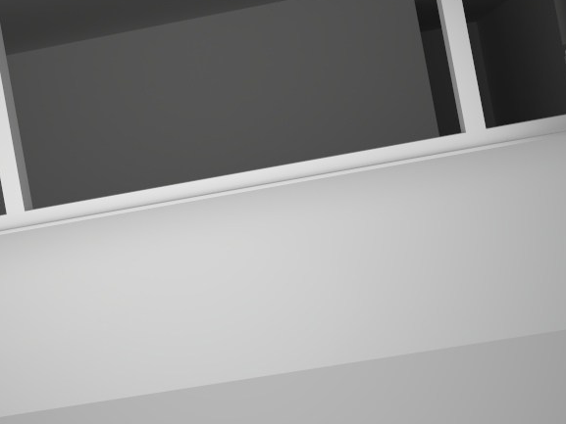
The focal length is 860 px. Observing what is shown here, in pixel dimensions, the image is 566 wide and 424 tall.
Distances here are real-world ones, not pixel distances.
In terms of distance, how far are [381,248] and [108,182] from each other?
5.93 meters

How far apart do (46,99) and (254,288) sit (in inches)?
239

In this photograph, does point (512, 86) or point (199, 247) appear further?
point (512, 86)

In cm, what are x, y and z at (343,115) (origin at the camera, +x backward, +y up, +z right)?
(-919, 103, 65)

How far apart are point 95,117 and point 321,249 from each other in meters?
5.92

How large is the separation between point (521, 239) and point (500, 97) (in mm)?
8908

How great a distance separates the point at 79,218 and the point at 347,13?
19.9 ft

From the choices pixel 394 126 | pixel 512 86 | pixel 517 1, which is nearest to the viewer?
pixel 394 126

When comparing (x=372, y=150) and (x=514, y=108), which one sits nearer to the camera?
(x=372, y=150)

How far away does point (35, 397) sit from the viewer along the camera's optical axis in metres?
4.02

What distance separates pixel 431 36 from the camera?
42.7ft

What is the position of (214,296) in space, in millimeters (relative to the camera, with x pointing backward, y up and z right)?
(-3953, -381, -313)

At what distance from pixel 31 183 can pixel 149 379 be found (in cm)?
588

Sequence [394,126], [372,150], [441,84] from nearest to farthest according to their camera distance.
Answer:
[372,150]
[394,126]
[441,84]

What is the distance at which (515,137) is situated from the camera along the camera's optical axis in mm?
3532

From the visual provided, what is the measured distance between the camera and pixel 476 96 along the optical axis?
352cm

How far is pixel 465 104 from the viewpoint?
3526mm

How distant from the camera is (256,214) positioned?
12.8ft

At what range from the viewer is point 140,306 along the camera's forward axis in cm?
397

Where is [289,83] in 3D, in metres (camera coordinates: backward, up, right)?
(-9.18, 1.37, 0.08)

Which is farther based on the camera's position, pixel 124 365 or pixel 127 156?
pixel 127 156

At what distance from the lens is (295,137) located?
9.22 meters

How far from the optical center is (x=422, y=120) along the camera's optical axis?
916 centimetres
